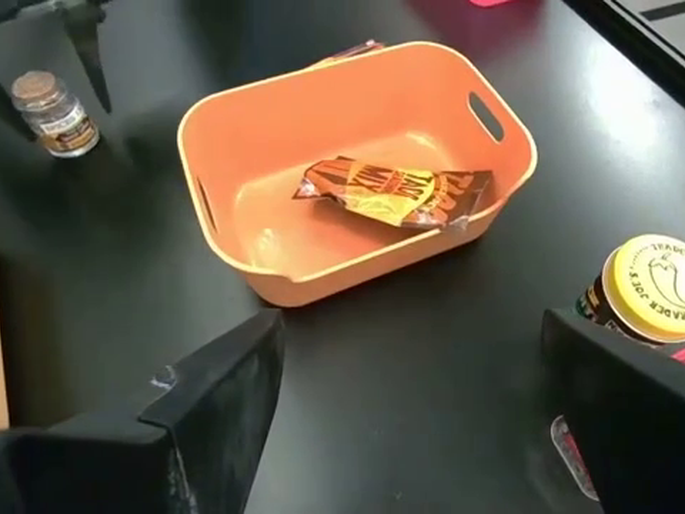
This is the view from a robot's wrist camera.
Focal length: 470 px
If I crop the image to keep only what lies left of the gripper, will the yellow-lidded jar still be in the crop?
no

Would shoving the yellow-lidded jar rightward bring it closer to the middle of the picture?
no

